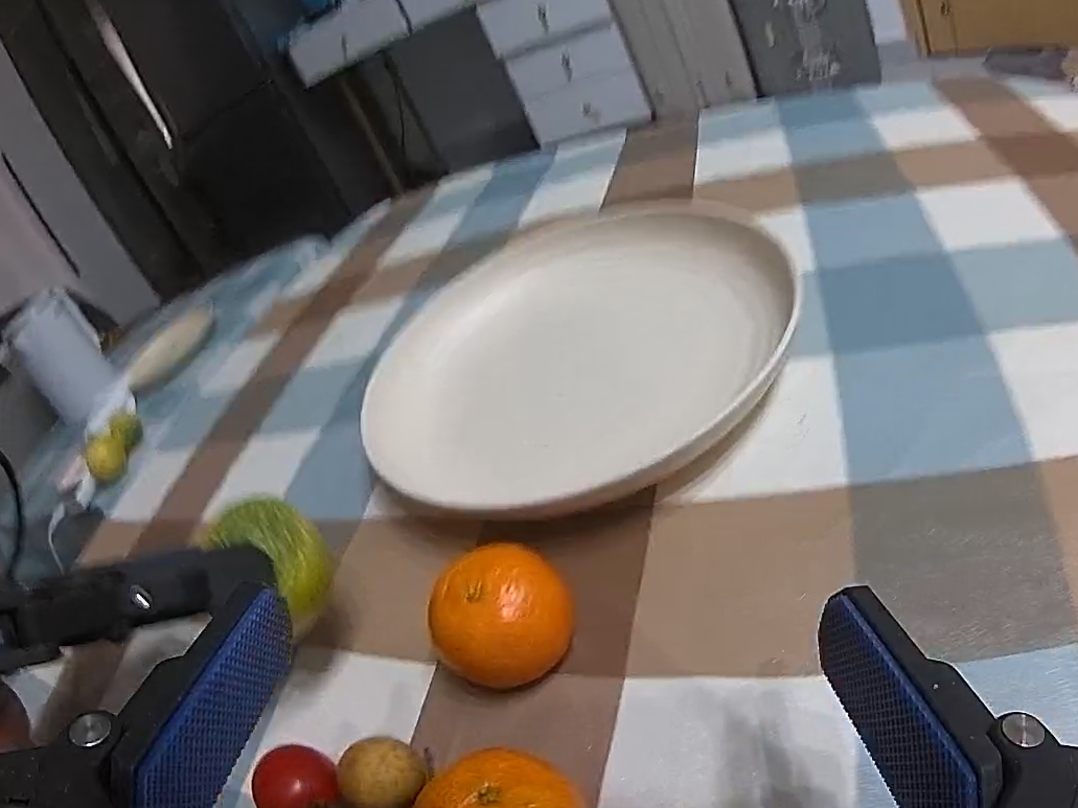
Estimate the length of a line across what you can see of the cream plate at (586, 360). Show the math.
Physical size ≈ 19.3 cm
Edge pixels: (367, 455), (794, 270)
Size in pixels = sqrt((794 - 367)^2 + (455 - 270)^2) = 465 px
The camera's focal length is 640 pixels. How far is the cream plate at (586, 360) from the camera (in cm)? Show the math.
Distance from the camera = focal length * physical size / size in pixels = 640 * 19.3 / 465 = 26.6 cm
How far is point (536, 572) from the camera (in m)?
0.177
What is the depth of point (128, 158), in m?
2.070
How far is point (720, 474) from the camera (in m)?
0.216
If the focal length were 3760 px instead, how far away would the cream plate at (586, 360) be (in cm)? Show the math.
Distance from the camera = focal length * physical size / size in pixels = 3760 * 19.3 / 465 = 156.1 cm
